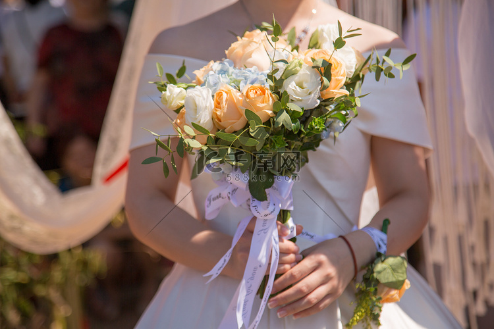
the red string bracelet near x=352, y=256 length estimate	6.3 centimetres.
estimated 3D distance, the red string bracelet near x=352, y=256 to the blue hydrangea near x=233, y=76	31.5 centimetres.
